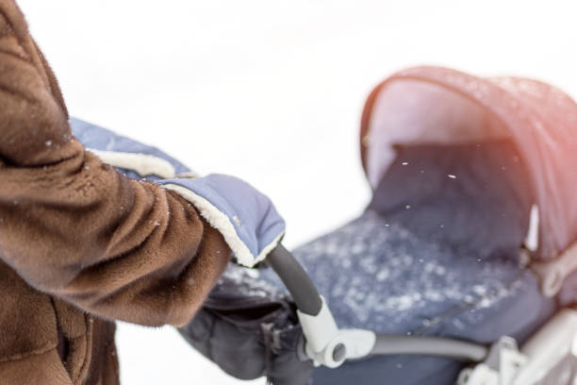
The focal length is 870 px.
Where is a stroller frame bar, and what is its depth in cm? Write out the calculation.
Pixel: (429, 347)
Endpoints: (375, 343), (487, 352)
Size in the image = √((487 − 375)² + (352 − 343)²) = 112 px
Actual size ≈ 19.9 cm
Depth = focal length × actual size / size in the image = 870 × 19.9 / 112 = 154.6 cm
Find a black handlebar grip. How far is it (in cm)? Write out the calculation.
Pixel: (295, 280)
Endpoints: (274, 249), (318, 313)
Size in the image = √((318 − 274)² + (313 − 249)²) = 78 px
Actual size ≈ 12.1 cm
Depth = focal length × actual size / size in the image = 870 × 12.1 / 78 = 135.0 cm
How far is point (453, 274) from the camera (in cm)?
179.7
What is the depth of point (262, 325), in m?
1.441
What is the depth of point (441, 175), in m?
1.972
